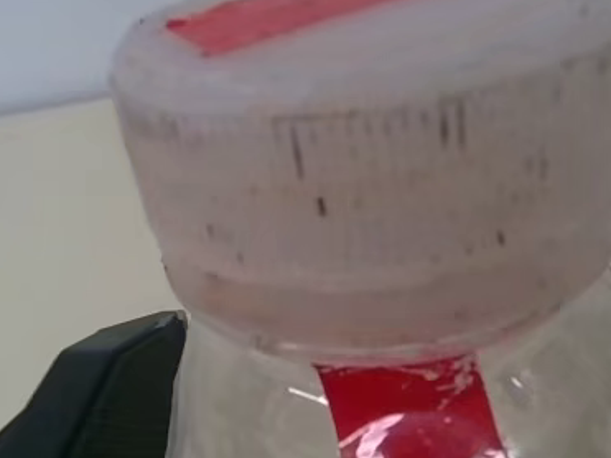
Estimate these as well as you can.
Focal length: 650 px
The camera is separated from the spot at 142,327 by 82 mm.
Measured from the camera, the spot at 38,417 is 66 mm away.
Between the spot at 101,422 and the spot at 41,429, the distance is 6 mm.
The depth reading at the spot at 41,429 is 64 mm.
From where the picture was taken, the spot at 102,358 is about 74 mm away.
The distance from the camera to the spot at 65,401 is 68 mm.
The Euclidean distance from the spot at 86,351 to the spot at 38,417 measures 11 mm.
